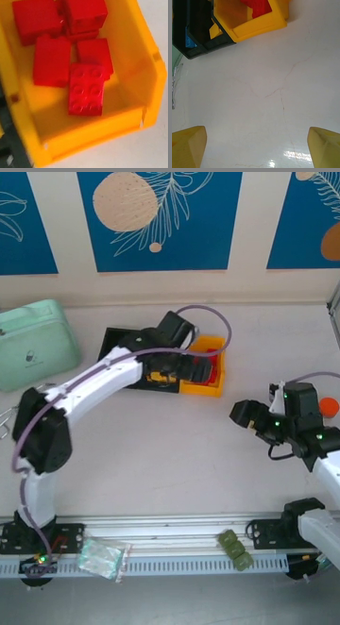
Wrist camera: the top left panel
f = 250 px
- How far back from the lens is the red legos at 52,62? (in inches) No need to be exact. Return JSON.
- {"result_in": 9}
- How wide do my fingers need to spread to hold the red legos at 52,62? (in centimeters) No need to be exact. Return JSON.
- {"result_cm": 3}
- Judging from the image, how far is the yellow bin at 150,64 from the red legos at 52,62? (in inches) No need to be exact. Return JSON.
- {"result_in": 3}
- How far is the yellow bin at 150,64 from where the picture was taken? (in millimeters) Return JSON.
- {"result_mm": 199}
